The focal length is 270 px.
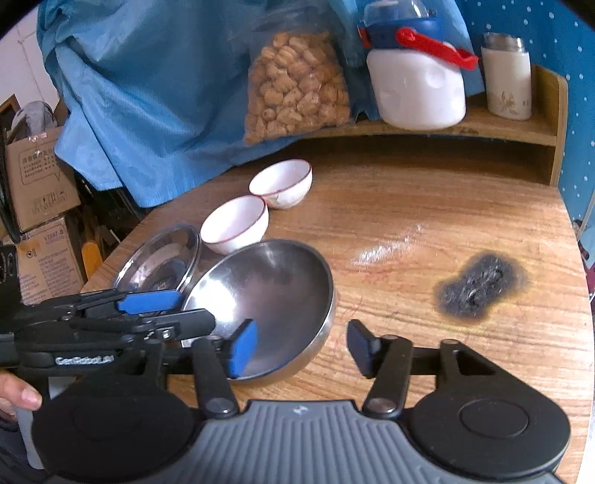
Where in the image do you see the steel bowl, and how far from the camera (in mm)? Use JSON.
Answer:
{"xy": [268, 293], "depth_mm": 173}

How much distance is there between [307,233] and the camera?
1.013ft

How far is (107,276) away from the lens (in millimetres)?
400

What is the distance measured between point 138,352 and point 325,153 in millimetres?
438

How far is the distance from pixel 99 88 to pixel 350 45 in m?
0.47

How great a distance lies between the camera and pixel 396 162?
35.8 centimetres

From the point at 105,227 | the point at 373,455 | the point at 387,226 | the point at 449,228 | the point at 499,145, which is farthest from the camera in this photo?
the point at 105,227

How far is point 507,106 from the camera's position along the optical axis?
0.22 meters

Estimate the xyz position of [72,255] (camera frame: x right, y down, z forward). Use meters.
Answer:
(-0.518, -0.006, 0.463)

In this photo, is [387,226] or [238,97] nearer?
[387,226]

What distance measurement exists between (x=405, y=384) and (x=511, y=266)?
7.96 inches

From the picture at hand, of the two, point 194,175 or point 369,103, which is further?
point 194,175

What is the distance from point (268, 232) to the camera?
33.4cm

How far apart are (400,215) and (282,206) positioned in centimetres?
14.8

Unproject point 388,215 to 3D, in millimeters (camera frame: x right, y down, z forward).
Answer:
(94, -46, 285)

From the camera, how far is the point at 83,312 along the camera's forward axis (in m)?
0.16

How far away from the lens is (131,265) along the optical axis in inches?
13.14

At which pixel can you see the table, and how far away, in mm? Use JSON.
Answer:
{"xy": [427, 223], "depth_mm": 259}

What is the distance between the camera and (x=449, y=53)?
0.18 m
